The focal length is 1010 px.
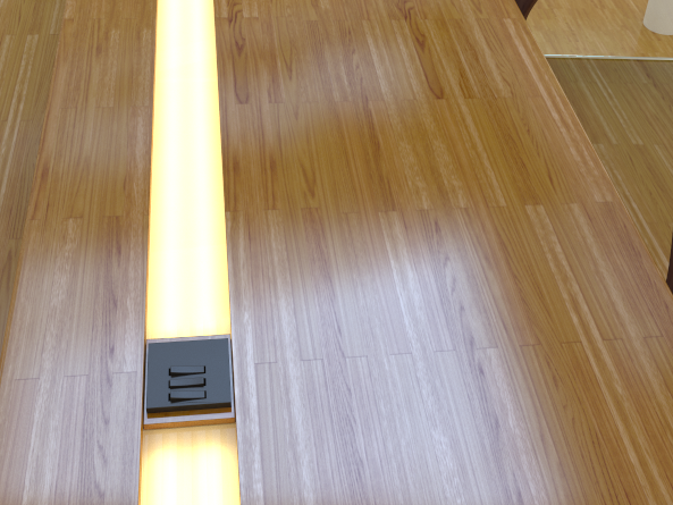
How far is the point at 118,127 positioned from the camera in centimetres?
139

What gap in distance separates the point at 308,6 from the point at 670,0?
1.39 metres

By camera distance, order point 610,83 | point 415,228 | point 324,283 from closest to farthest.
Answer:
point 324,283 → point 415,228 → point 610,83

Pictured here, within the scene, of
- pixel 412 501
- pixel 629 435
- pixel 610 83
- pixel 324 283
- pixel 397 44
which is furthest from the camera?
pixel 610 83

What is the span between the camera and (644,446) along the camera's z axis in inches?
40.0

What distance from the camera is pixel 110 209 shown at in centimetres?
126

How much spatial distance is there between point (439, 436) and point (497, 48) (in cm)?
79

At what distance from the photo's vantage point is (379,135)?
1400 millimetres

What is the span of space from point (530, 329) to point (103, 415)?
18.4 inches

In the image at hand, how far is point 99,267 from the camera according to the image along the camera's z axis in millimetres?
1178

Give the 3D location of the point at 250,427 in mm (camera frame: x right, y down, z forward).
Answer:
(-85, 173, 1016)

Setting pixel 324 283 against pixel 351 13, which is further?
pixel 351 13

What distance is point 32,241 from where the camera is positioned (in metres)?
1.21

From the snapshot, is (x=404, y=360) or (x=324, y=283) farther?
(x=324, y=283)

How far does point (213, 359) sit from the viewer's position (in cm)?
109

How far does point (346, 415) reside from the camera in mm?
1032

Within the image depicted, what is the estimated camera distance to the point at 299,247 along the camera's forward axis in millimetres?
1218

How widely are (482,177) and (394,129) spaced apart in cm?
15

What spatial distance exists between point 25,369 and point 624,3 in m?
2.09

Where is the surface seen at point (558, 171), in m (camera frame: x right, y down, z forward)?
(0.30, -0.11, 1.36)

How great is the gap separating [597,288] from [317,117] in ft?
1.56

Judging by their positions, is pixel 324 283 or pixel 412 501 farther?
pixel 324 283

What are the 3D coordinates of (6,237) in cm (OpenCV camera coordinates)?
(-54, -3, 167)
